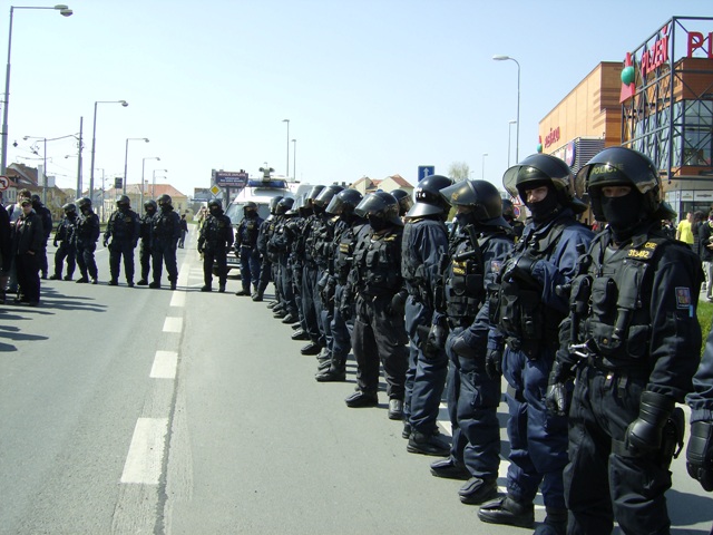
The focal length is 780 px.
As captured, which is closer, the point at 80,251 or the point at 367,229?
the point at 367,229

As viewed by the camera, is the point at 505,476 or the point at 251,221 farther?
the point at 251,221

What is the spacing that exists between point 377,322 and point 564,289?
10.4 feet

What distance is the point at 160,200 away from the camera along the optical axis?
1686 cm

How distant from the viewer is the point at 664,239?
329 cm

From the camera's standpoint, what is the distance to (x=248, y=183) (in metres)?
23.8

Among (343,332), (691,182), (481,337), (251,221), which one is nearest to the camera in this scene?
(481,337)

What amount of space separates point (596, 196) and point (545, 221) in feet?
2.30

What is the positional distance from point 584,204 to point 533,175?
0.36 metres

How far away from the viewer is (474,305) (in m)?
5.11

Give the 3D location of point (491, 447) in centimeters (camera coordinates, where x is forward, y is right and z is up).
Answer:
(495, 86, -114)

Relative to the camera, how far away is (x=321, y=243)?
31.3ft

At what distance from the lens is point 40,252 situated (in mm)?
13930

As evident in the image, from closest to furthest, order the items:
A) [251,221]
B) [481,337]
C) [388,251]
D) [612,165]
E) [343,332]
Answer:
[612,165]
[481,337]
[388,251]
[343,332]
[251,221]

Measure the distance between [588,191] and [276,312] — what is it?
10464 mm

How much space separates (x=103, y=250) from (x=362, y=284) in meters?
27.7

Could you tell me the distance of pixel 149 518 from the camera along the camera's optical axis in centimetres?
445

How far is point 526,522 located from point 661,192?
2.12 meters

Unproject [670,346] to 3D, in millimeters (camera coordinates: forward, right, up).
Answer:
(3129, 1257, -315)

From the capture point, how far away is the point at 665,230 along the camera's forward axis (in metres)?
3.61

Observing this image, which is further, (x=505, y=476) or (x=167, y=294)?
(x=167, y=294)

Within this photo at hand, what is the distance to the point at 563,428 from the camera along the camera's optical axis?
409cm

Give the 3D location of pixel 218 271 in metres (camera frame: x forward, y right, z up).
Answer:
(17.11, -3.02, -0.09)
